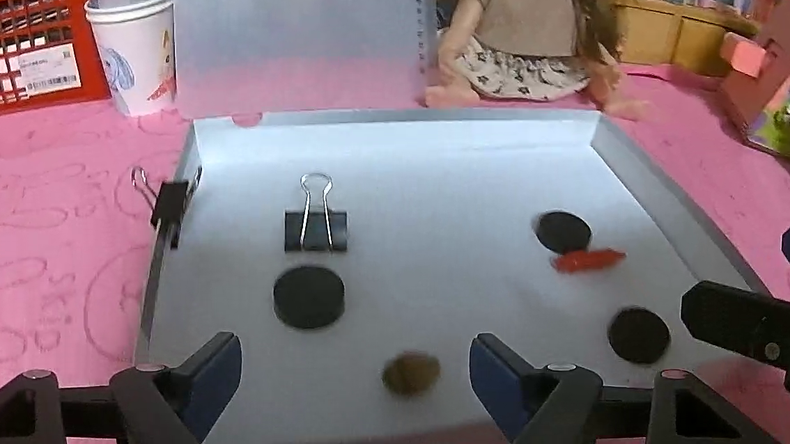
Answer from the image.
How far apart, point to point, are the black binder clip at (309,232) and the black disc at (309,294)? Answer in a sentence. The black binder clip at (309,232) and the black disc at (309,294) are 4.4 centimeters apart.
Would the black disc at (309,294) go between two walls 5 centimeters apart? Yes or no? Yes.
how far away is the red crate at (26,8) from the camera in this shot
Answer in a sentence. Along the camera's viewing axis, the red crate at (26,8) is 37.3 centimeters out.
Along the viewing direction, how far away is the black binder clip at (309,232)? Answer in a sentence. Seen from the camera, the black binder clip at (309,232) lies at a depth of 27.5 centimeters.
